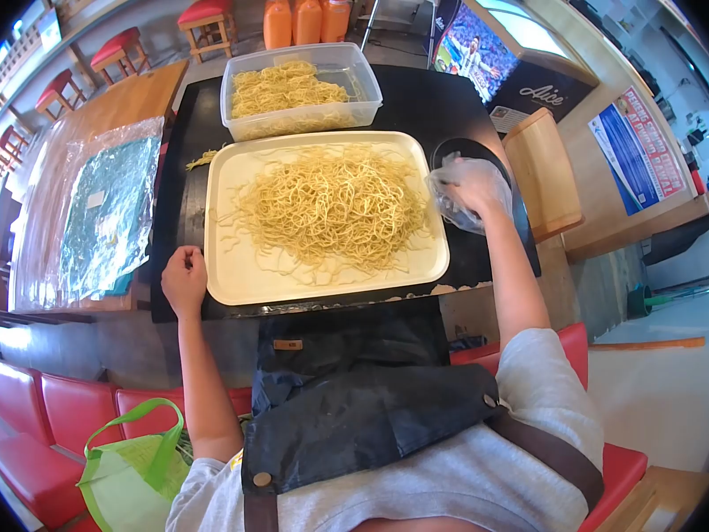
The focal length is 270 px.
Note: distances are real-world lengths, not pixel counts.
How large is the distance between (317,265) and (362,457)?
31.0 cm

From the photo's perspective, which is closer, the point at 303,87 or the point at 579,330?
the point at 303,87

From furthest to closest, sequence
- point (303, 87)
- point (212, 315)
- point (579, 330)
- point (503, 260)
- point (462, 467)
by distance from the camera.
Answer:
1. point (579, 330)
2. point (303, 87)
3. point (212, 315)
4. point (503, 260)
5. point (462, 467)

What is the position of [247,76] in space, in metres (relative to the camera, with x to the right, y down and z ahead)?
(-0.239, -0.424, 0.462)

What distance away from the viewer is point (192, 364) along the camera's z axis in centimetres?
32.3

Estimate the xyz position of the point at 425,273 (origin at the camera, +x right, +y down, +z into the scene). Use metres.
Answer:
(0.122, 0.014, 0.457)

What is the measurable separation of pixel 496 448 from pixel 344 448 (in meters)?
0.12

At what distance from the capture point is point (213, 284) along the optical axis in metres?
0.40

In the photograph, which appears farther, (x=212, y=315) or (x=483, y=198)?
(x=212, y=315)

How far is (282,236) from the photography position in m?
0.42

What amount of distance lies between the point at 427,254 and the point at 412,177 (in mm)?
154

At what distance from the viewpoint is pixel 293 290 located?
1.382 feet

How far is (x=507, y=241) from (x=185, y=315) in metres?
0.49

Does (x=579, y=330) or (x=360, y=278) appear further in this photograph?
(x=579, y=330)

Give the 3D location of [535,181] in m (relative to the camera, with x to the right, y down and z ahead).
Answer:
(0.491, -0.230, 0.590)

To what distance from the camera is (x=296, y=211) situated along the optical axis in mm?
413

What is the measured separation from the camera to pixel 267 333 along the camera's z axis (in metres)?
0.56

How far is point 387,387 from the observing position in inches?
9.96

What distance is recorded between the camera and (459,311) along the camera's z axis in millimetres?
1186

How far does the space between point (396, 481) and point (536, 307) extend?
304 mm

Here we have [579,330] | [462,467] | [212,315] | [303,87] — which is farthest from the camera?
[579,330]

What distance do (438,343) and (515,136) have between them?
2.110 ft

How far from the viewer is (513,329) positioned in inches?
13.39
